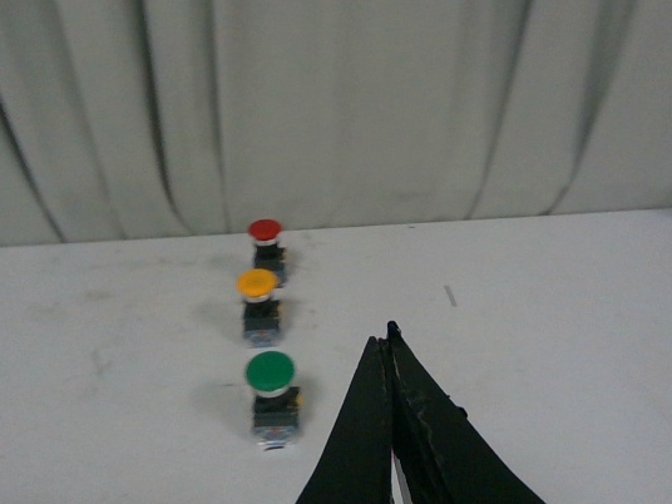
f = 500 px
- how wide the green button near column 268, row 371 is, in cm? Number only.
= 3.6
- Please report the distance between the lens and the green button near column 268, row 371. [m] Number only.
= 0.370
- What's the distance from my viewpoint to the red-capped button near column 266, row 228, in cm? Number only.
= 55.2
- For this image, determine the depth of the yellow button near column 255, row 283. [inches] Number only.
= 18.3
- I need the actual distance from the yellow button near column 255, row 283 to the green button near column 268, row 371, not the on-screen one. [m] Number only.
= 0.113
